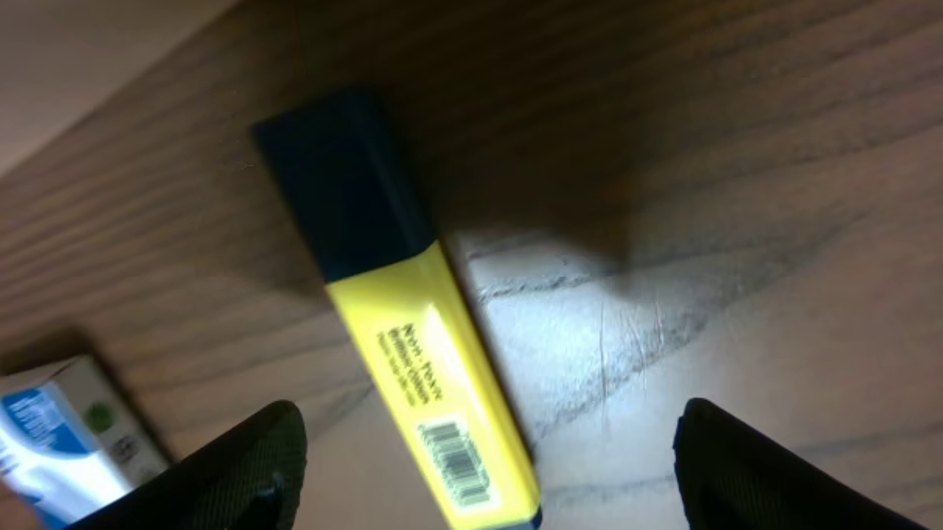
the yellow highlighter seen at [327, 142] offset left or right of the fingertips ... Left 3cm
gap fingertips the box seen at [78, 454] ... 10cm
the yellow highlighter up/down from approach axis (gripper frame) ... Up 5cm
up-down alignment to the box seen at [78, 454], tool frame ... Down 2cm
